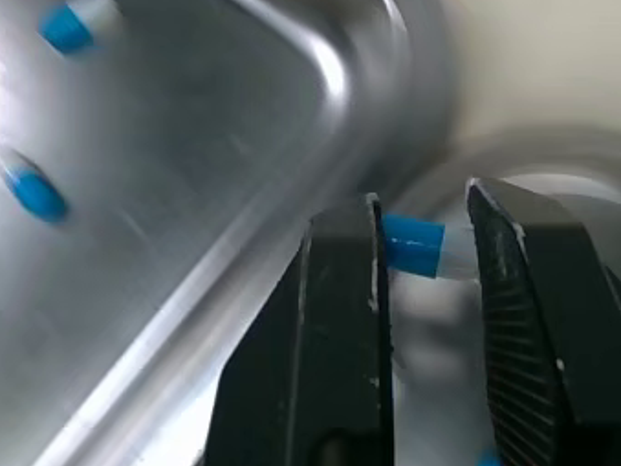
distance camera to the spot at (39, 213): 18.5 cm.
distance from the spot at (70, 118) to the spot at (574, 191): 13.0 cm.
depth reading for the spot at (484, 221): 9.0 cm.
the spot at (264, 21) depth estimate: 19.3 cm.
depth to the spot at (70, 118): 19.2 cm.
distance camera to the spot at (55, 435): 17.1 cm.
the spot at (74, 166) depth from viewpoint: 18.8 cm.
